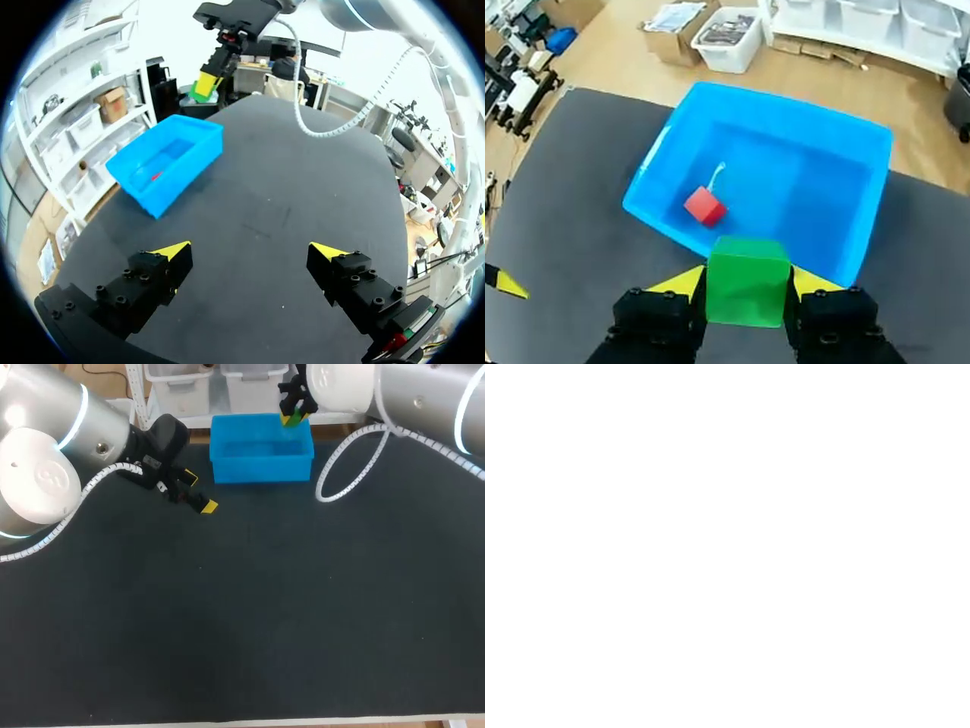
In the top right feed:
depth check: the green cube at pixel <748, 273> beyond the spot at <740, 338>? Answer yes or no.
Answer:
no
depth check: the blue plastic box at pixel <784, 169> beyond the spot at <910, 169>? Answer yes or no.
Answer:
no
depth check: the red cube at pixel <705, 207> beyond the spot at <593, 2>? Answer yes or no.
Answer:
no
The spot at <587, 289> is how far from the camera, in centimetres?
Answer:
30.7 cm
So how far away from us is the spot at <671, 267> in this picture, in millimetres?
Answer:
289 mm
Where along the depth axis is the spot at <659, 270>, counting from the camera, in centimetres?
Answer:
29.1 cm
